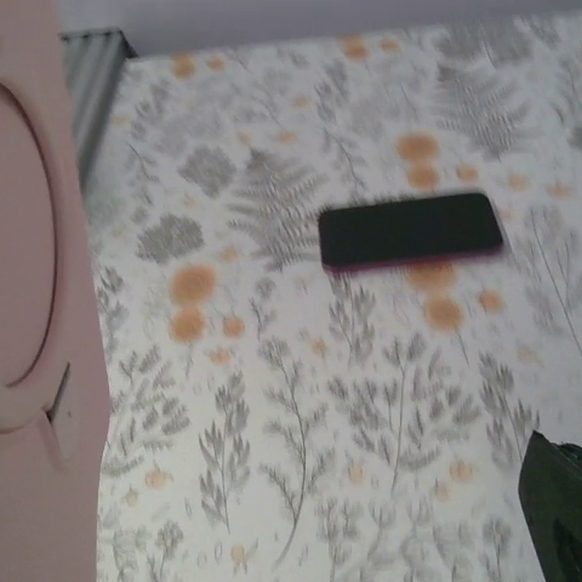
Given the black phone, is the flowered table cover at (334,403) down or up from it in the picture?
[A] up
[B] down
[B] down

Horizontal position check: is the flowered table cover at (334,403) right or left of the black phone in the image?
[A] right
[B] left
[B] left

If the gripper were moved 0.8 meters forward, would its fingertips pass beyond the black phone?
[A] No
[B] Yes
[B] Yes

